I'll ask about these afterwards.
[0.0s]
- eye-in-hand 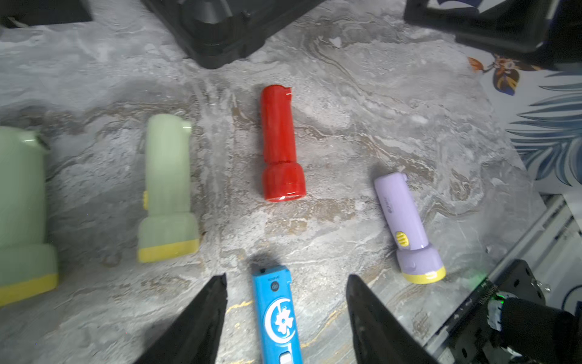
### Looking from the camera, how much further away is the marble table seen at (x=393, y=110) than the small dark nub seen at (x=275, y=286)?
127 millimetres

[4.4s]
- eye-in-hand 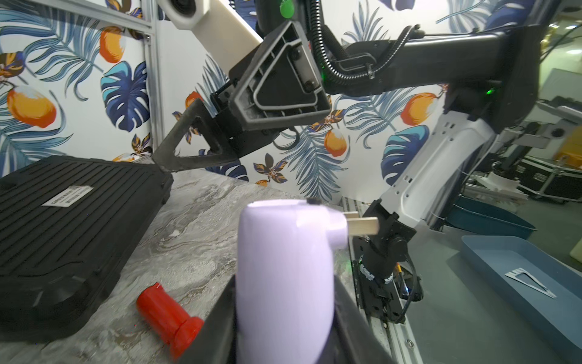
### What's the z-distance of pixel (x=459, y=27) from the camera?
519 millimetres

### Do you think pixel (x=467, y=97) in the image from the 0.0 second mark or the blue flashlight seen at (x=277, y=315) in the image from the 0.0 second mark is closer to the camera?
The blue flashlight seen at (x=277, y=315) in the image from the 0.0 second mark

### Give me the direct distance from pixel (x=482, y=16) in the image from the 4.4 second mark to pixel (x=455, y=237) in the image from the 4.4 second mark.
569 millimetres

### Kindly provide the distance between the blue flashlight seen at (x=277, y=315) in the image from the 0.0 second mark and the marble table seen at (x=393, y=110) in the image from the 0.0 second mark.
302 millimetres

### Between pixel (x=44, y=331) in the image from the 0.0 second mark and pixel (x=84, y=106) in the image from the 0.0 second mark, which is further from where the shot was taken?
Pixel (x=84, y=106) in the image from the 0.0 second mark

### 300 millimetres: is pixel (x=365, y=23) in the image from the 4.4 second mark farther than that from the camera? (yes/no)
Yes

